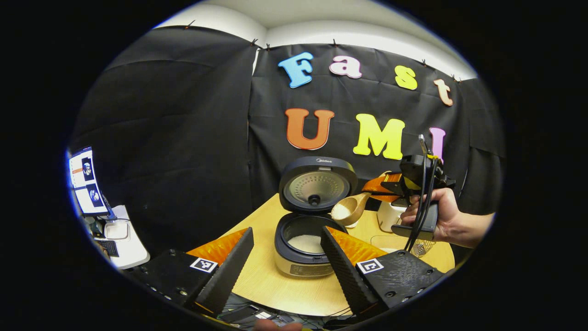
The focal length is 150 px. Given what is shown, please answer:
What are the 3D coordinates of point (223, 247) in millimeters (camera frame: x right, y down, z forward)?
(-56, 74, 93)

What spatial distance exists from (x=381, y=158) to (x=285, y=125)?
2.154 ft

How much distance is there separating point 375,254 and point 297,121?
0.915m

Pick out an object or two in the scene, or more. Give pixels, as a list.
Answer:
- wooden spoon (350, 209)
- screen (85, 181)
- rice cooker (304, 248)

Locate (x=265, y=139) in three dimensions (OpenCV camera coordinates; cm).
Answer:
(-18.2, -21.4, 95.1)

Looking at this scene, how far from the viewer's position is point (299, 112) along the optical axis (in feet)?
2.890

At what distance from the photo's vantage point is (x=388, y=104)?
0.691 meters

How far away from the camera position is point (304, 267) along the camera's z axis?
0.275 meters

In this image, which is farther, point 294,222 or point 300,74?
point 300,74

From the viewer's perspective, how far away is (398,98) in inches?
25.54

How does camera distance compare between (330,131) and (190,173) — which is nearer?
(190,173)

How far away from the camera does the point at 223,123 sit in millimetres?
769

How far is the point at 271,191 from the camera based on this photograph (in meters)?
1.036

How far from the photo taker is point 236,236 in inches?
4.61

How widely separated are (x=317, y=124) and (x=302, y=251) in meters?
0.789

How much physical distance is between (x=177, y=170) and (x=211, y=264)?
2.399 ft

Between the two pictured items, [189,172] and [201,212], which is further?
[201,212]

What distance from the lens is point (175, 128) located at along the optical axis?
51.2 centimetres
